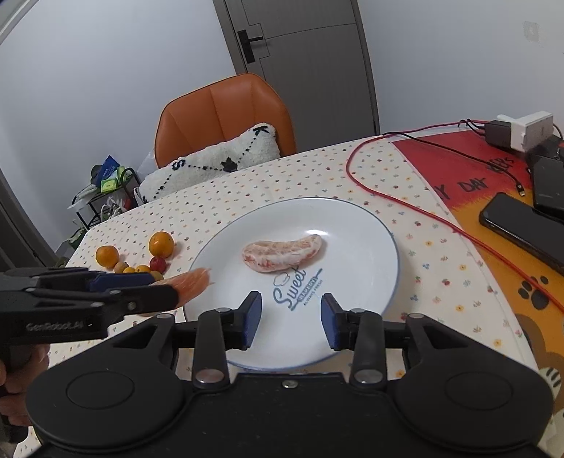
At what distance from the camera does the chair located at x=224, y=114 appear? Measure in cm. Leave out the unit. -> 88.8
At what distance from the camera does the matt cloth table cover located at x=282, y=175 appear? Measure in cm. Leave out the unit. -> 47.2
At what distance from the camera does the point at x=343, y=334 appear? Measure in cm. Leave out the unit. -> 9.3
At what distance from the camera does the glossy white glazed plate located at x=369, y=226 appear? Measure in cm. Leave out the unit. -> 26.4
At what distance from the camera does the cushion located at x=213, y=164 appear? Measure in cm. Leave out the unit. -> 82.5
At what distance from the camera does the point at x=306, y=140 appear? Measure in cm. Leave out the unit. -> 190.3
